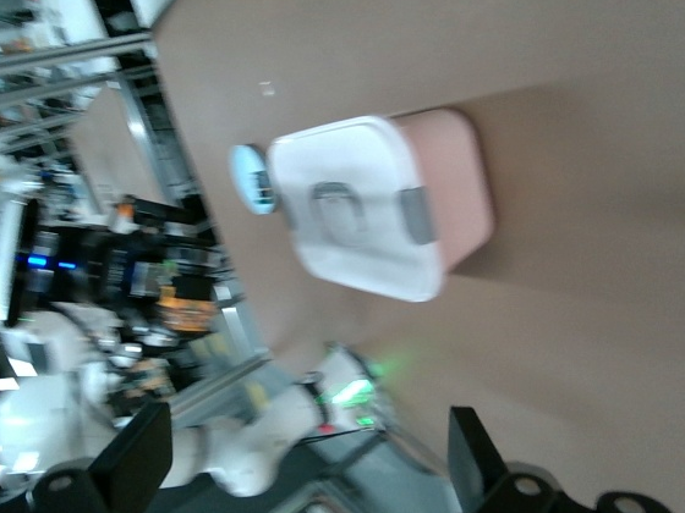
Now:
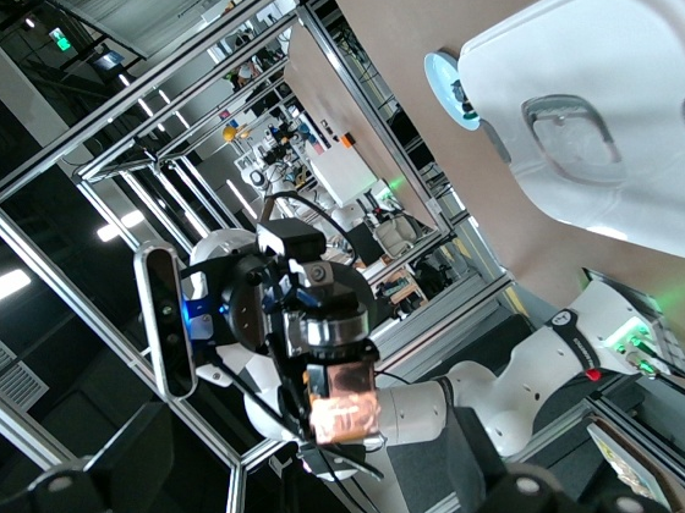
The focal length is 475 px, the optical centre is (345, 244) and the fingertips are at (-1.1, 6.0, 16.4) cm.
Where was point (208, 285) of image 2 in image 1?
[59, 245]
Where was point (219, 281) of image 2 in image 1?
[67, 245]
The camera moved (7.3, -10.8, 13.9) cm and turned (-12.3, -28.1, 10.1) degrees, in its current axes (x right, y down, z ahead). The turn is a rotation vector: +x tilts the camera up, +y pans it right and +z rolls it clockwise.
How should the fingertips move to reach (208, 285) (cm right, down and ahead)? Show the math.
Match in image 1: (59, 245)
Lens distortion: small
With the camera's turn undone = (59, 245) rotated by (12.3, 28.1, -10.1) degrees = (314, 172)
Parallax in y = 172 − 285 = -113 px
Pixels from centre = 172 − 244 = -72 px
Depth = (focal length × move down − pixels from centre × move ahead) / parallax = (475 × (-10.8) − (-72) × 13.9) / (-113) = (-5130 − (-1000.8)) / (-113) = -4129.2 / (-113) = 36.5 cm
Right of the camera = (x − centre x) × depth / focal length = (208 − 345) × 36.5 / 475 = -10.5 cm
Down from the camera = (y − centre y) × depth / focal length = (285 − 244) × 36.5 / 475 = 3.2 cm
Offset = (right, down, depth) − fingertips = (-10.5, 3.2, 36.5) − (-1.1, 6.0, 16.4) = (-9.4, -2.8, 20.1) cm
Is that point where the fingertips would close? no
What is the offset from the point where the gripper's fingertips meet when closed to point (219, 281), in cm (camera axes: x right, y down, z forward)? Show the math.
Match in image 1: (67, 245)
Lens distortion: small
With the camera's turn undone = (67, 245) rotated by (12.3, 28.1, -10.1) degrees = (320, 171)
Parallax in y = 171 − 281 = -110 px
Pixels from centre = 171 − 244 = -73 px
Depth = (focal length × move down − pixels from centre × move ahead) / parallax = (475 × (-10.8) − (-73) × 13.9) / (-110) = (-5130 − (-1014.7)) / (-110) = -4115.3 / (-110) = 37.4 cm
Right of the camera = (x − centre x) × depth / focal length = (219 − 345) × 37.4 / 475 = -9.9 cm
Down from the camera = (y − centre y) × depth / focal length = (281 − 244) × 37.4 / 475 = 2.9 cm
Offset = (right, down, depth) − fingertips = (-9.9, 2.9, 37.4) − (-1.1, 6.0, 16.4) = (-8.8, -3.1, 21.0) cm
Is that point where the fingertips would close? no
